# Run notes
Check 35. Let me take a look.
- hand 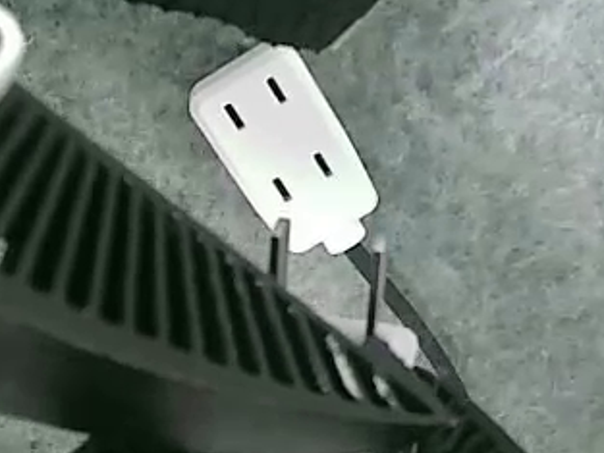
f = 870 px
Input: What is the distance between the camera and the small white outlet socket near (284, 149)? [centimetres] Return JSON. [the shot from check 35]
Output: {"value_cm": 22.2}
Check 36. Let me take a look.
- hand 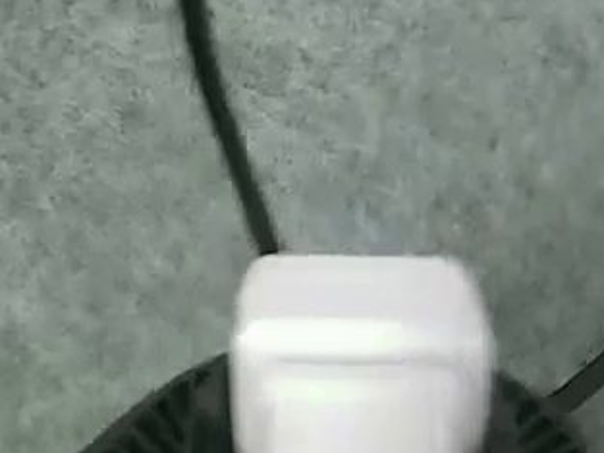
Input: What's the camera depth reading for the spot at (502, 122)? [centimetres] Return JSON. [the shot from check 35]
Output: {"value_cm": 24.1}
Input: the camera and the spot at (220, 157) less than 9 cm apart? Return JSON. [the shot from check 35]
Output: {"value": false}
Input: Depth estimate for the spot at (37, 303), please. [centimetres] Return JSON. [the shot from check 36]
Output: {"value_cm": 15.8}
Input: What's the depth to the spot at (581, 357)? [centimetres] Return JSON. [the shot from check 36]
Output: {"value_cm": 17.7}
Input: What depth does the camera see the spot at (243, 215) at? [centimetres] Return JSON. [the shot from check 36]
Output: {"value_cm": 17.0}
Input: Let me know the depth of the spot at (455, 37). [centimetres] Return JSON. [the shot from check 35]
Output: {"value_cm": 23.3}
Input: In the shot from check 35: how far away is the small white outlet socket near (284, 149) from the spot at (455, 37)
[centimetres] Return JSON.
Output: {"value_cm": 5.7}
